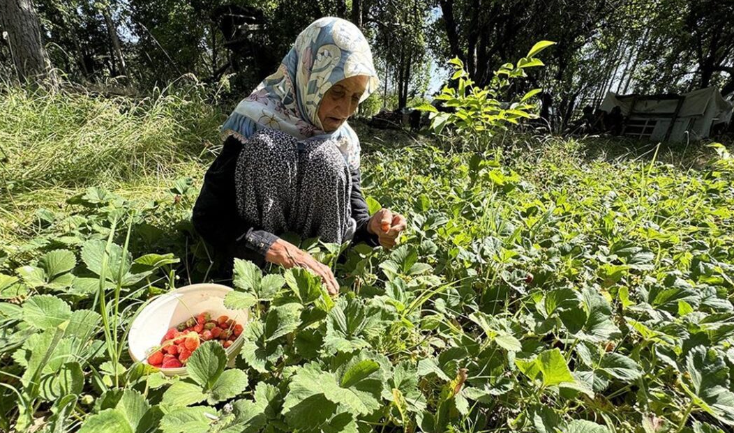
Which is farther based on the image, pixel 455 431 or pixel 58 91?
pixel 58 91

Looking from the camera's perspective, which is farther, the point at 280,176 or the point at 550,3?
the point at 550,3

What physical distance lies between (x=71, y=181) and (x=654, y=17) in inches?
487

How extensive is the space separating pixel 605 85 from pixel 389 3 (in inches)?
566

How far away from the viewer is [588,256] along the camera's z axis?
4.17ft

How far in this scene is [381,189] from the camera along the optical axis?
2224 mm

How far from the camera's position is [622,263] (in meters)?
1.34

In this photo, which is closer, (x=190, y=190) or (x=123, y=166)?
(x=190, y=190)

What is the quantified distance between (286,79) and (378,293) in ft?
3.03

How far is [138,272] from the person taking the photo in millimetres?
1023

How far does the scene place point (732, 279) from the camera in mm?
1201

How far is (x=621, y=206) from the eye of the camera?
190 centimetres

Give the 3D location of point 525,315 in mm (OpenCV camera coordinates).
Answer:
(458, 287, 1015)

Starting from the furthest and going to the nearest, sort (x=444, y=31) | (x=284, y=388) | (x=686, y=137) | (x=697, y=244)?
(x=444, y=31) > (x=686, y=137) > (x=697, y=244) > (x=284, y=388)

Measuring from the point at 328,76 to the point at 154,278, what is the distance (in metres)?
0.97

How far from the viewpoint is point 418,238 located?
1464 millimetres

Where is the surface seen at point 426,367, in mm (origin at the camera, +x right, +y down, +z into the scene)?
(131, 333, 769)

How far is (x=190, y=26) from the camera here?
8.57 meters

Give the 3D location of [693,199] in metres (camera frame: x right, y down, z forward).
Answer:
(1.90, -0.10, 2.05)

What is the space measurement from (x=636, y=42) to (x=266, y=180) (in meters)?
16.3

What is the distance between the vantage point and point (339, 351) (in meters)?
0.70

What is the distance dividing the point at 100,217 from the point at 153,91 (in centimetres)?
284

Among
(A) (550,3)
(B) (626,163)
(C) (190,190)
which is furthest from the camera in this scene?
(A) (550,3)
